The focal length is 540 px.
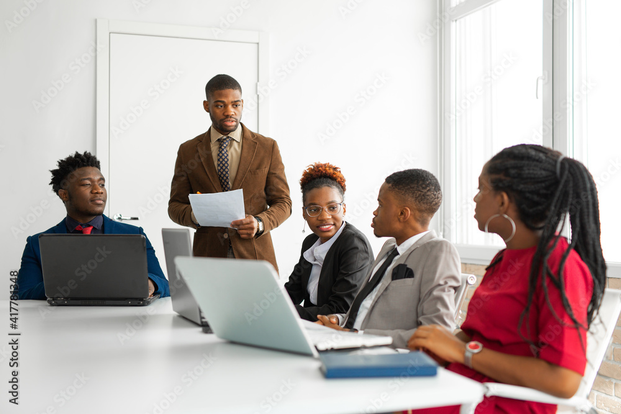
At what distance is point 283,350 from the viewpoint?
3.59 ft

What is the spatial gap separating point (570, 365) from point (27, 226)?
10.4 ft

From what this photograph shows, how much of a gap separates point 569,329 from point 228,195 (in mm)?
1369

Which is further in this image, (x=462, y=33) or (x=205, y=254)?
(x=462, y=33)

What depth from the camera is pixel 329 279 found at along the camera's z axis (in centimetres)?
212

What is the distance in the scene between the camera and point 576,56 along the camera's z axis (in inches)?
119

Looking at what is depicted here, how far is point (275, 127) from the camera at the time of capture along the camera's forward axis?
3820 mm

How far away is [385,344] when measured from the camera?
43.3 inches

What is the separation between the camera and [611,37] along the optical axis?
274 cm

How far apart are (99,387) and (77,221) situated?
1.67 meters

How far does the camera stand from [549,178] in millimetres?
1220

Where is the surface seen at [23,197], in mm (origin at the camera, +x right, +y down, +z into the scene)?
(-1750, -57, 3291)

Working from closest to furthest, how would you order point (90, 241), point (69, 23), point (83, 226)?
point (90, 241), point (83, 226), point (69, 23)

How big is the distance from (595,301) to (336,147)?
291cm

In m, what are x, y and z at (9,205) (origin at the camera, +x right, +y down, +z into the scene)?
(-1.83, -0.01, 3.27)

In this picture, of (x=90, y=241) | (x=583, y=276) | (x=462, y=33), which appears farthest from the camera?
(x=462, y=33)

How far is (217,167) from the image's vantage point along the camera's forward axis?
2.60 m

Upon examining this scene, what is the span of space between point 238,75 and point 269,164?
1325mm

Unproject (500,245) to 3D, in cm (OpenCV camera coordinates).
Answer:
(126, 25, 357)

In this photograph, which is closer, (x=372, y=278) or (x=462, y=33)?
(x=372, y=278)

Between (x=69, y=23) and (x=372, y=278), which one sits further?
(x=69, y=23)

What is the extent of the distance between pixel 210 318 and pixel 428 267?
65 cm

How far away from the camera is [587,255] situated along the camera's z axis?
1201 millimetres
